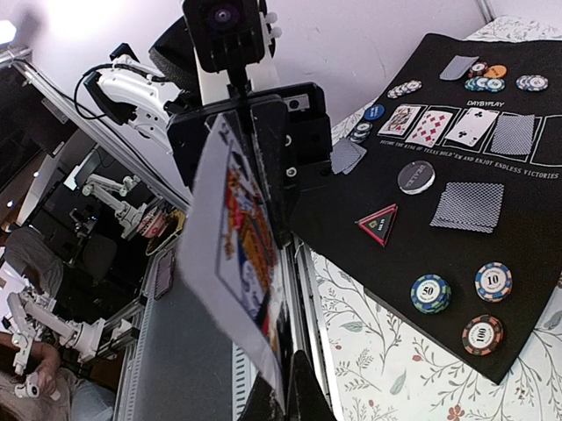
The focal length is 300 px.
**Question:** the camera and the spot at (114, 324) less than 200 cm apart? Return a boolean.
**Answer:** True

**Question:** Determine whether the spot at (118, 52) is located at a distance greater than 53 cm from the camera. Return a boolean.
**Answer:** False

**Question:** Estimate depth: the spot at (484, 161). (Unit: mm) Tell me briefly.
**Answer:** The spot at (484, 161) is at a depth of 351 mm.

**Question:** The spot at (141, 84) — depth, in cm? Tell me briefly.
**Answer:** Along the camera's viewing axis, the spot at (141, 84) is 33.1 cm out.

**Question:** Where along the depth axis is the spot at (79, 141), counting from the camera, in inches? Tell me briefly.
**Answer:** The distance from the camera to the spot at (79, 141) is 139.5 in.

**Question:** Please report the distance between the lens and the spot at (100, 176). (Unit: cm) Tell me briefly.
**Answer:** The distance between the lens and the spot at (100, 176) is 120.7 cm.

